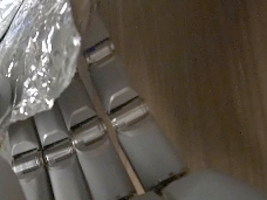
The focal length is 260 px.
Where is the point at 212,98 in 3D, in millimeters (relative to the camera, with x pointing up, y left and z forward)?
(-1, -50, 212)

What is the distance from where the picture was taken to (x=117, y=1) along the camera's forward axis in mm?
330

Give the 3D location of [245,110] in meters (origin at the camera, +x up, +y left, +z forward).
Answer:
(-0.008, -0.064, 0.193)

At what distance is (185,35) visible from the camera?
0.240 metres

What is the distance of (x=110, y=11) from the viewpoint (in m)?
0.340

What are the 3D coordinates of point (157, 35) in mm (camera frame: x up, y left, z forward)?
(51, -17, 267)

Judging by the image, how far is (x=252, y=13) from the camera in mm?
200

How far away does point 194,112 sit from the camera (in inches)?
8.71

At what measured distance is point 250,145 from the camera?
7.33 inches

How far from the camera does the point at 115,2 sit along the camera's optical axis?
1.095 feet

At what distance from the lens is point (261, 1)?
0.197m

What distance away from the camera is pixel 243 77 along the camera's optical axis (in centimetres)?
19.7
